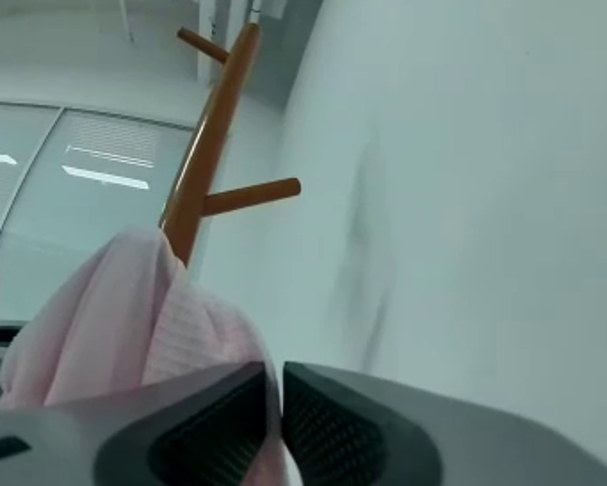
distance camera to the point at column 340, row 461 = 0.069 m
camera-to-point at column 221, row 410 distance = 0.073 m
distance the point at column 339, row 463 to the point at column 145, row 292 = 0.097 m
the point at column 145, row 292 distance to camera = 0.102 m
